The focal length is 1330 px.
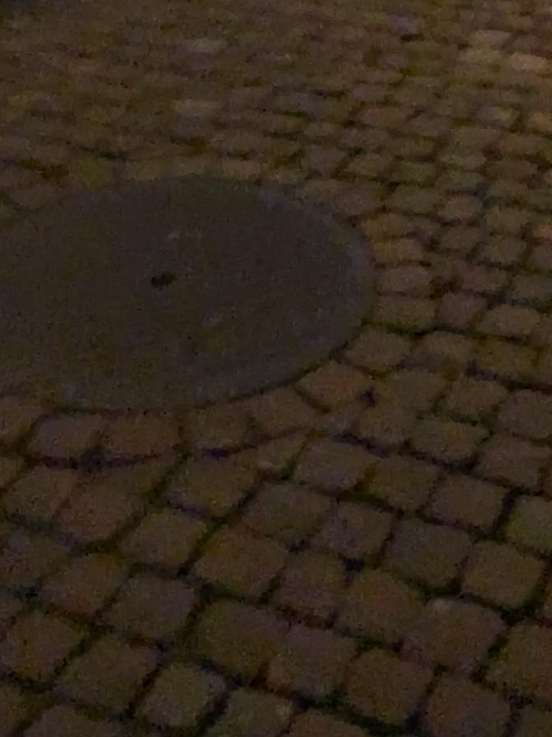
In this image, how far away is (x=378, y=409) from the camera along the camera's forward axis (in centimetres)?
198

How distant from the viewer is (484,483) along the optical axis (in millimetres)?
1835

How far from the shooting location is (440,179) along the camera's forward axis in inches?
101

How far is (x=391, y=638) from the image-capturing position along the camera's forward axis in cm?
162

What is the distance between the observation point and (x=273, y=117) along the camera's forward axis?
282 cm

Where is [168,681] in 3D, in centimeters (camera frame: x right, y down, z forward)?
(-12, 36, 159)

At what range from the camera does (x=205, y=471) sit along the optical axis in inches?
74.3

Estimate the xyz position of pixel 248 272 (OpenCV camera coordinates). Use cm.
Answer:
(-5, -17, 230)

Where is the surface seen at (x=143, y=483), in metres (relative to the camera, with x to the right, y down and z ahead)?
(-0.18, 0.16, 1.87)

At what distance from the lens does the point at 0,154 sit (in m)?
2.69

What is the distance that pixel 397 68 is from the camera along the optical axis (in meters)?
3.04

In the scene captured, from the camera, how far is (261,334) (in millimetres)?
2151
